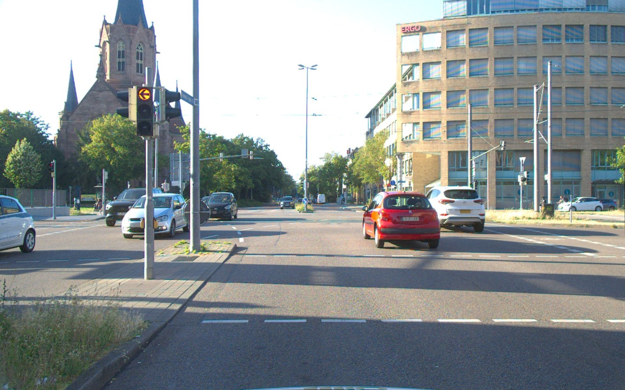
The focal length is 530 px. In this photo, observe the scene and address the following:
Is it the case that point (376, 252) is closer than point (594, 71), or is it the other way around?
point (376, 252)

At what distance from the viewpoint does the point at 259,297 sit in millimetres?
7550

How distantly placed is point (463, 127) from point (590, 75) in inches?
623

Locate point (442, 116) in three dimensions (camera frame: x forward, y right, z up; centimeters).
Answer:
(6436, 1526, 883)

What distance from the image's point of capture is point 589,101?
6232cm

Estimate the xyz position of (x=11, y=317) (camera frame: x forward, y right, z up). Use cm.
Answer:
(483, -281, -110)

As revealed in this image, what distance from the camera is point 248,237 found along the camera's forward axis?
688 inches

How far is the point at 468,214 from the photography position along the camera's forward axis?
18.6m

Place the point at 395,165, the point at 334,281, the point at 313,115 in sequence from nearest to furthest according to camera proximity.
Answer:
1. the point at 334,281
2. the point at 313,115
3. the point at 395,165

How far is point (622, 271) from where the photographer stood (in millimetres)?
10259

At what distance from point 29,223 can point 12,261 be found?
75.4 inches

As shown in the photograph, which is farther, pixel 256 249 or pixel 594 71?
pixel 594 71

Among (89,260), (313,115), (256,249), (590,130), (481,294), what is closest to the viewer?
(481,294)

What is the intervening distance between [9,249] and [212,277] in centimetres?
735

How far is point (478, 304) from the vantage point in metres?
7.24

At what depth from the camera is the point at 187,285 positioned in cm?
845

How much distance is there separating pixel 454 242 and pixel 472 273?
18.8 feet

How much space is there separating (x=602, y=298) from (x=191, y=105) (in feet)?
31.4

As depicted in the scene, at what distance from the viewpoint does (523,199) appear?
63095mm

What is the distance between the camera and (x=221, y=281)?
9046 millimetres

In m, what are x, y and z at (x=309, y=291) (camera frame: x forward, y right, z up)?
(8.08, -0.13, -1.46)

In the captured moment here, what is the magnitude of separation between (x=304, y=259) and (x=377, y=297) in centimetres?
432

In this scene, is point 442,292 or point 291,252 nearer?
point 442,292
